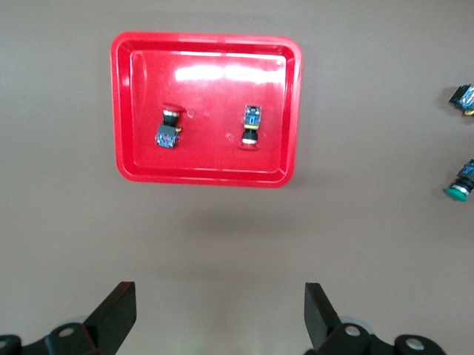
I'm wondering whether the red tray near <211, 75> is less wide than 22 cm. (Y/N)
N.

Depth reading at the red tray near <211, 75>?
About 52 cm.

